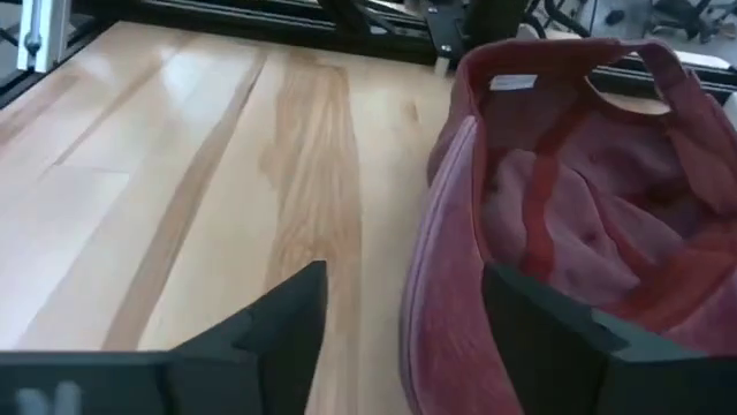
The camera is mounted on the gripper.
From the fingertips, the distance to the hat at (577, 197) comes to 17 cm.
